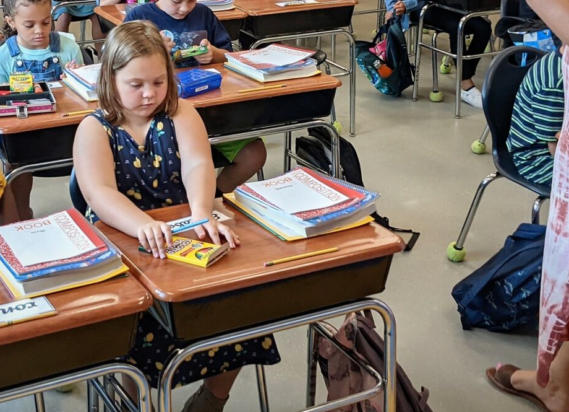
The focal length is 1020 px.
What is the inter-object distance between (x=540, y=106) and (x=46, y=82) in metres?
1.69

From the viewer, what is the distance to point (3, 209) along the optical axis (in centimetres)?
265

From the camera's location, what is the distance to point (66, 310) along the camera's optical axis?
1930 mm

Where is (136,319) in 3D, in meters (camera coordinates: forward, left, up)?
(2.05, 0.30, -0.23)

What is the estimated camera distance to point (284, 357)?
326 centimetres

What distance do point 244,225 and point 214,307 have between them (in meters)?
0.26

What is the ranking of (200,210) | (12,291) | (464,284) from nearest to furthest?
(12,291)
(200,210)
(464,284)

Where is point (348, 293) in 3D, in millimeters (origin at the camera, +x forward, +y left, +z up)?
(2290, -142, -194)

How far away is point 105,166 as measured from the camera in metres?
2.49

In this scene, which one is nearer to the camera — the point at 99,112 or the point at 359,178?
the point at 99,112

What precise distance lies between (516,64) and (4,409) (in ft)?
6.60

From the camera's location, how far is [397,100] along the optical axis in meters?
5.96

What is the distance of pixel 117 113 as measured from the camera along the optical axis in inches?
103

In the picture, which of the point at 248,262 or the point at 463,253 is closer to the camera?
the point at 248,262

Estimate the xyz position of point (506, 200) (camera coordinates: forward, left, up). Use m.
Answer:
(4.52, -0.97, 0.03)

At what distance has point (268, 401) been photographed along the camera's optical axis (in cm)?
302

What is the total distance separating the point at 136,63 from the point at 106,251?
66cm

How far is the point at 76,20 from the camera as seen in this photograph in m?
6.15

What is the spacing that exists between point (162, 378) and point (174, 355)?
2.2 inches

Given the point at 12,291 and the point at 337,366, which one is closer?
the point at 12,291

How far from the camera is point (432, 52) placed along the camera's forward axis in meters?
6.11

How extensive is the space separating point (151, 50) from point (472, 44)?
3727 mm

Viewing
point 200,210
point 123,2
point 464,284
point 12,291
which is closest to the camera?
point 12,291
